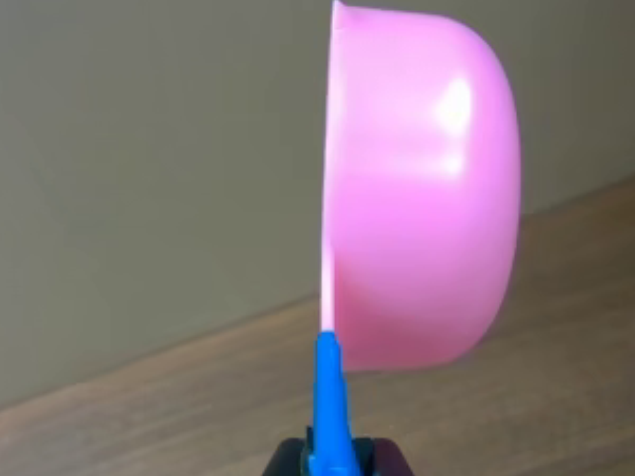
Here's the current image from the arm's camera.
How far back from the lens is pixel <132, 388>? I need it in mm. 613 mm.
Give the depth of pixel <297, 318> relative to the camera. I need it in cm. 61.8 cm.
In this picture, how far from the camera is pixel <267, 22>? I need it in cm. 46.7 cm.
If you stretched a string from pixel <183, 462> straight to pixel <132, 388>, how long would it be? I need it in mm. 101 mm.
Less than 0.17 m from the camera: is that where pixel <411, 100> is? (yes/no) Yes.
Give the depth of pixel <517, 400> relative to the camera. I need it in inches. 19.6 in.
